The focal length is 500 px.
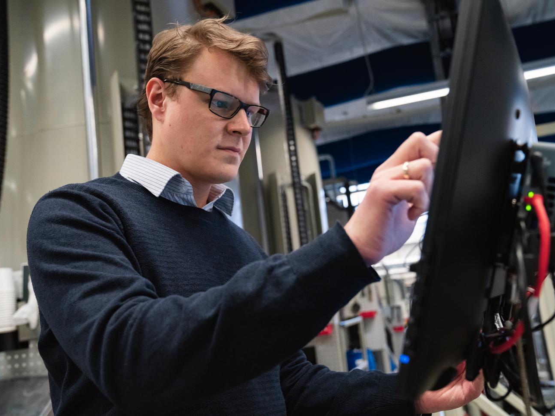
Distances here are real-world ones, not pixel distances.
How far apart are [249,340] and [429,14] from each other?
5.13 meters

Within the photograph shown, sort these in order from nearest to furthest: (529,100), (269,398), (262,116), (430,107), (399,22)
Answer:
(529,100)
(269,398)
(262,116)
(399,22)
(430,107)

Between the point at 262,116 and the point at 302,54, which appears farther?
the point at 302,54

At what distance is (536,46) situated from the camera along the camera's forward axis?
5193 mm

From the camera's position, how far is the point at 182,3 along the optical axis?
2544 millimetres

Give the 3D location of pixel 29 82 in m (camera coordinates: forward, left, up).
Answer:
(2.16, 1.08, 0.55)

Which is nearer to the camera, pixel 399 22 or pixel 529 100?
pixel 529 100

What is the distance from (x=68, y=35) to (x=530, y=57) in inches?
190

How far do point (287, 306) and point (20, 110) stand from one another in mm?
2093

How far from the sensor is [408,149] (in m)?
0.55

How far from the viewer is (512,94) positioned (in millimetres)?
575

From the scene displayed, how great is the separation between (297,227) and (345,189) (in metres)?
1.86

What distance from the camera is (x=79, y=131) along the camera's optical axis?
2.09 metres

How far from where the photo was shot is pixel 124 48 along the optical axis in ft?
7.33

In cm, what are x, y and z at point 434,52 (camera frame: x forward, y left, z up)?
(530, -168, 165)

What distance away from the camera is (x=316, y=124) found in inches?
185

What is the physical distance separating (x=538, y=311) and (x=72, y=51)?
2880mm

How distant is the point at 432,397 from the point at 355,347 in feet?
13.1

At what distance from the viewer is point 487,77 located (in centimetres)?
48

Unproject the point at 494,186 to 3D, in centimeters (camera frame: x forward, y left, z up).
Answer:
(54, -23, 2)

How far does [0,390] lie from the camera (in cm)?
194

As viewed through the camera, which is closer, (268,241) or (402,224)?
(402,224)

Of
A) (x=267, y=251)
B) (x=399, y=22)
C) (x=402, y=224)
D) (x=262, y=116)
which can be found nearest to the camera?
(x=402, y=224)
